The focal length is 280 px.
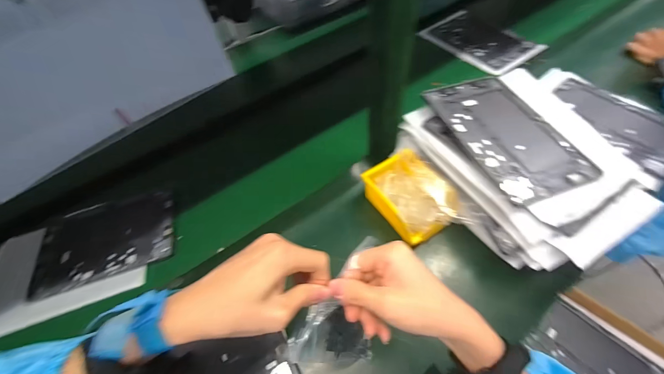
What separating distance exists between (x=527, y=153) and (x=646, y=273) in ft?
3.85

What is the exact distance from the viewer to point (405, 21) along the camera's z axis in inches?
13.99

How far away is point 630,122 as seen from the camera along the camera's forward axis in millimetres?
574

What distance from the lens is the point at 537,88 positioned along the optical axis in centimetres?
53.8

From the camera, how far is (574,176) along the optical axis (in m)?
0.42

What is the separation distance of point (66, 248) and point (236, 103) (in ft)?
1.46

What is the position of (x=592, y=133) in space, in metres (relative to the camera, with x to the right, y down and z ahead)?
(0.429, -0.088, 0.466)

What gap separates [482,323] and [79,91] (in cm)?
70.8

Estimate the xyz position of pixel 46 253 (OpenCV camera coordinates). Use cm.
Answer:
(-52.9, 12.3, 52.4)

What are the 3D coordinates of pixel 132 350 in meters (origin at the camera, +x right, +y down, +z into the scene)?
(-0.145, 0.119, 0.206)

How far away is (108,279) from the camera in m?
0.50

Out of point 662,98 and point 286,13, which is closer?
point 662,98

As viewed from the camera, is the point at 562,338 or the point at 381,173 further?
the point at 562,338

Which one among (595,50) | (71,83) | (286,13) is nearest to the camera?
(71,83)

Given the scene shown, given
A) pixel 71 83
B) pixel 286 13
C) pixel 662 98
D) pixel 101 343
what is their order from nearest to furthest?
pixel 101 343
pixel 71 83
pixel 662 98
pixel 286 13

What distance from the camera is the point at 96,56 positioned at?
22.30 inches

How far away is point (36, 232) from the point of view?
1.736ft

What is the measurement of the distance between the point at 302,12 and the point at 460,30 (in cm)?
55.2

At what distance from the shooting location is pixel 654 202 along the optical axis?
1.385 feet

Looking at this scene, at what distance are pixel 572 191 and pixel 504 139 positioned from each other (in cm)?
11.9

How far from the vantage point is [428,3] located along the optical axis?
1.19 m

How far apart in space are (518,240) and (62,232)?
771 mm

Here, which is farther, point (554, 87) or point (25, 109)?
point (554, 87)
